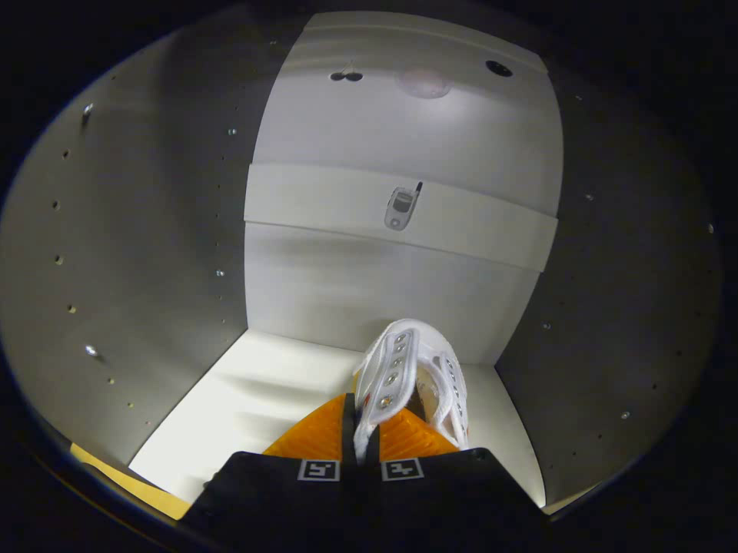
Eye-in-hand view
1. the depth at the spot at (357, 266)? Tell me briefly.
I'd estimate 259mm.
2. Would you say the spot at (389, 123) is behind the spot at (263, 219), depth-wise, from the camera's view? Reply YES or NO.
NO
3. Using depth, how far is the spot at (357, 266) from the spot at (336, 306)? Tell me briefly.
I get 60mm.
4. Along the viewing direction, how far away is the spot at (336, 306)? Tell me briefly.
Estimated at 277mm.
